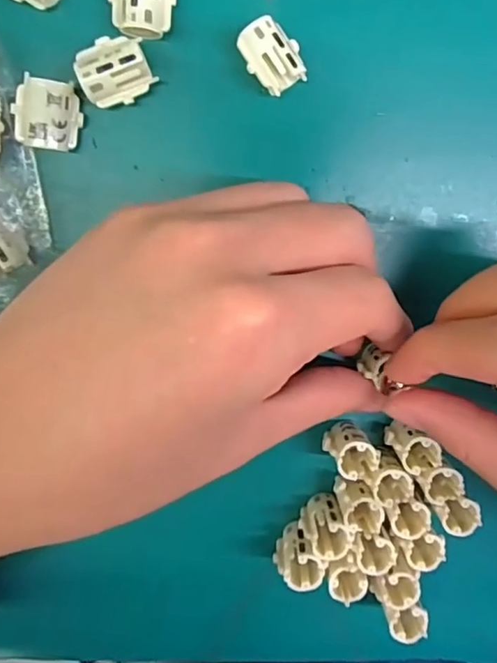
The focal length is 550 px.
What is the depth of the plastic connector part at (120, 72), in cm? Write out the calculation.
Edges: (80, 88), (144, 54)
True span ≈ 2.4 cm
Apparent span = √((144 - 80)² + (88 - 54)²) = 72 px
Distance = focal length · true span / apparent span = 550 · 2.4 / 72 = 18.3 cm
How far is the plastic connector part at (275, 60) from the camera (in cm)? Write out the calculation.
Edges: (252, 21), (291, 87)
True span ≈ 2.6 cm
Apparent span = √((291 - 252)² + (87 - 21)²) = 77 px
Distance = focal length · true span / apparent span = 550 · 2.6 / 77 = 18.6 cm
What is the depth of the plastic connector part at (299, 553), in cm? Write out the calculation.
Edges: (282, 532), (318, 588)
True span ≈ 2.5 cm
Apparent span = √((318 - 282)² + (588 - 532)²) = 67 px
Distance = focal length · true span / apparent span = 550 · 2.5 / 67 = 20.5 cm
